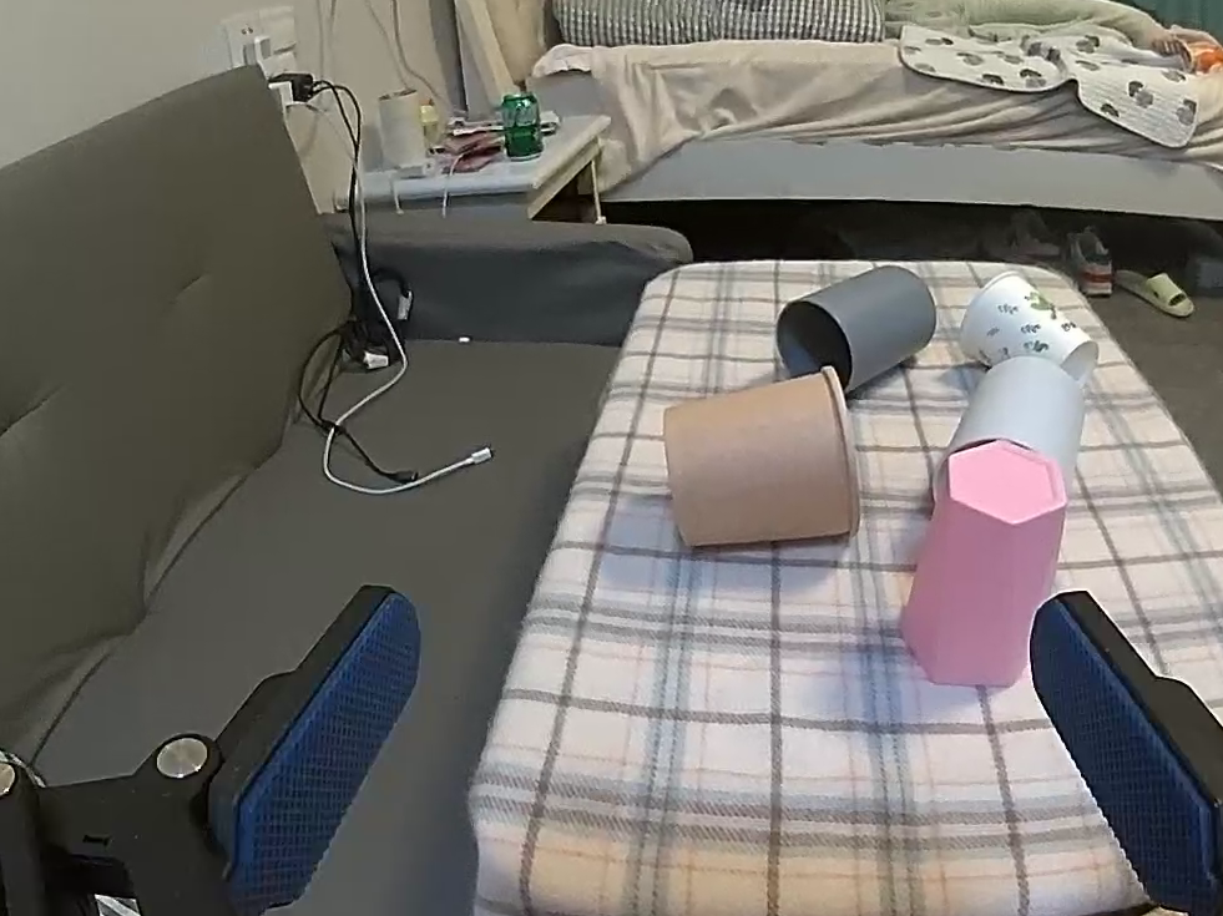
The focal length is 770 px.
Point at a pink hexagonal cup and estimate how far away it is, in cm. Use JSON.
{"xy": [989, 552], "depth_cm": 27.5}
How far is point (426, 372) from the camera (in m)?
0.973
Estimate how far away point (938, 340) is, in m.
0.582
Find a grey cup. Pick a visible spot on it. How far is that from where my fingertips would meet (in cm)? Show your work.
Where the fingertips would meet: at (721, 578), depth ≈ 13.1 cm
Grey cup: at (858, 328), depth ≈ 48.6 cm
Forward = object depth − fingertip depth = 48.6 − 13.1 = 35.5 cm
Right of the fingertips ≈ 8.7 cm
Down from the fingertips ≈ -6.7 cm
Straight-line distance = √(forward² + right² + down²) = √(35.5² + 8.7² + (-6.7)²) = 37.2 cm
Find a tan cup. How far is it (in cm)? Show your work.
Pixel: (761, 462)
Edge pixels: (669, 475), (851, 449)
Apparent size = √((851 − 669)² + (475 − 449)²) = 184 px
Physical size ≈ 8.6 cm
Depth = focal length × physical size / apparent size = 770 × 8.6 / 184 = 36.0 cm
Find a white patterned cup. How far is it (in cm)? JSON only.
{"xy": [1010, 322], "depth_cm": 49.3}
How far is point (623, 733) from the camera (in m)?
0.297
